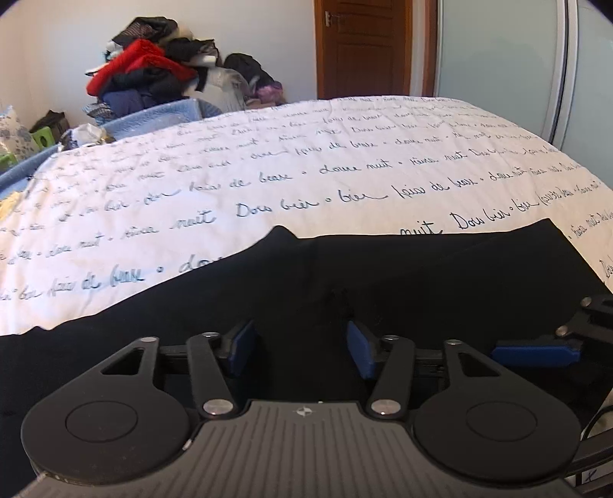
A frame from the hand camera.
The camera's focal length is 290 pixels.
### Depth of point [422, 328] from the viewer, in inches?
Approx. 6.0 inches

### In this picture, how far from the camera is the black fabric pants at [383, 276], in inches?
Approx. 7.2 inches

### camera to the white script-printed cover at [268, 161] distance pls
Answer in inches.
Approx. 14.2 inches

### Are the camera and point [433, 184] separated by more than 7 inches?
Yes

### Check whether point [305, 246] lies at a greater depth than point [318, 311].
Yes

### What's the distance to point [338, 325] from the camera position, in inches?
Approx. 6.1 inches

